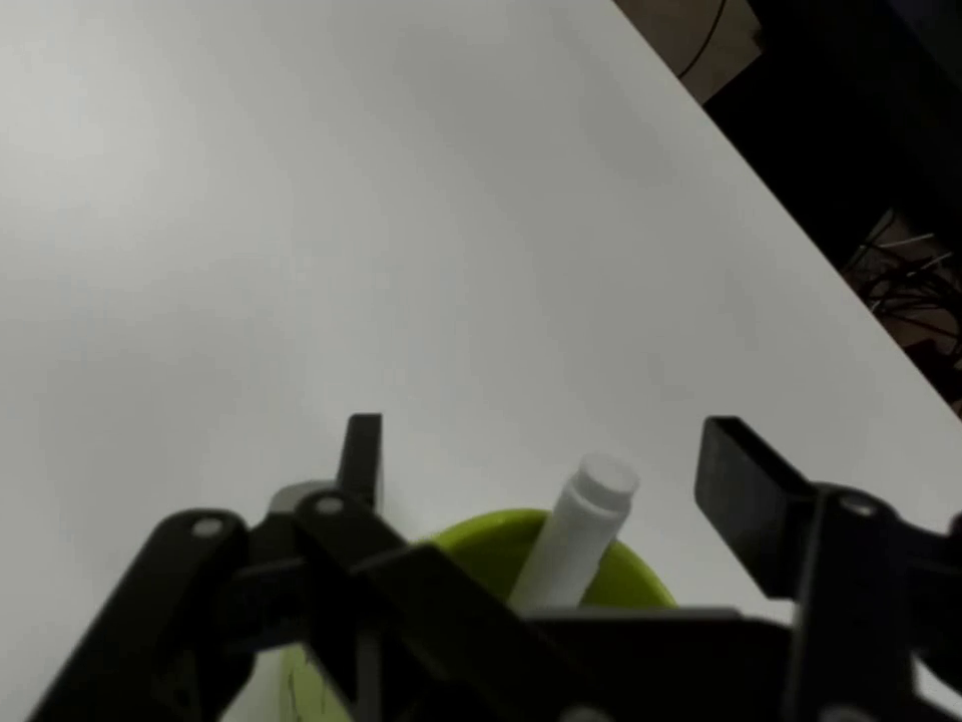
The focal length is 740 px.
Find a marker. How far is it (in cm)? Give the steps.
Position in the image: (592, 507)
Opposite edges: (545, 523), (603, 553)
Size in pixels = √((603 − 545)² + (553 − 523)²) = 65 px
Physical size ≈ 1.3 cm
Depth = focal length × physical size ÷ size in pixels = 740 × 1.3 ÷ 65 = 14.8 cm
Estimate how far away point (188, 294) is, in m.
0.262
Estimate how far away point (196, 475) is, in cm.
24.1
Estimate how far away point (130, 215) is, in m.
0.265
